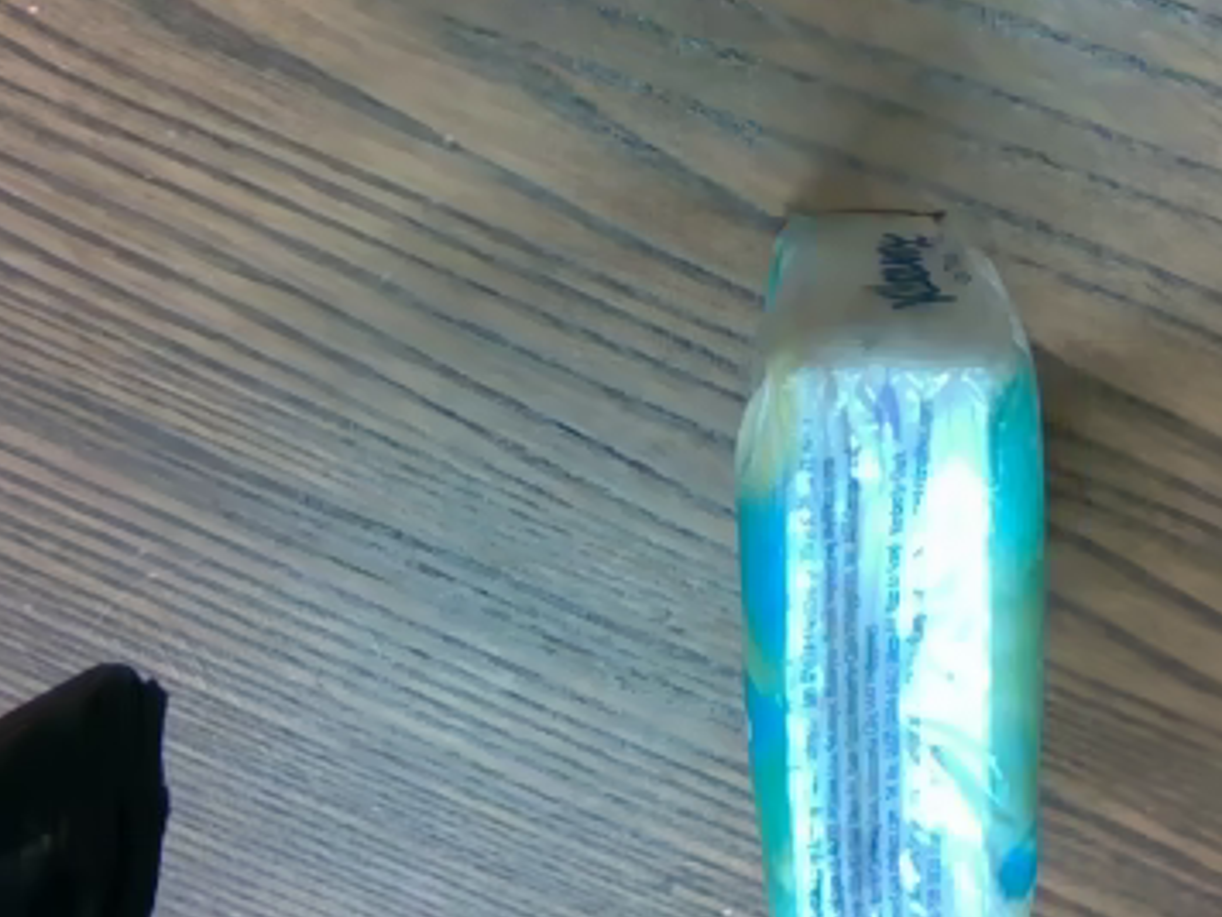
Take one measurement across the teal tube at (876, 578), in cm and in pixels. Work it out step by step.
Actual size ≈ 2.8 cm
Edges: (743, 578), (1045, 578)
Apparent size = 1045 - 743 = 302 px
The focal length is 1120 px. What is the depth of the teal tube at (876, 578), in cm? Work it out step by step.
Depth = focal length * actual size / apparent size = 1120 * 2.8 / 302 = 10.4 cm
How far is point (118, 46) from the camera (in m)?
0.148
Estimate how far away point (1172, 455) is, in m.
0.152
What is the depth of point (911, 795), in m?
0.110
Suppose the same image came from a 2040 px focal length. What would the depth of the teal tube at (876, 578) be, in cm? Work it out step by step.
Depth = focal length * actual size / apparent size = 2040 * 2.8 / 302 = 18.9 cm
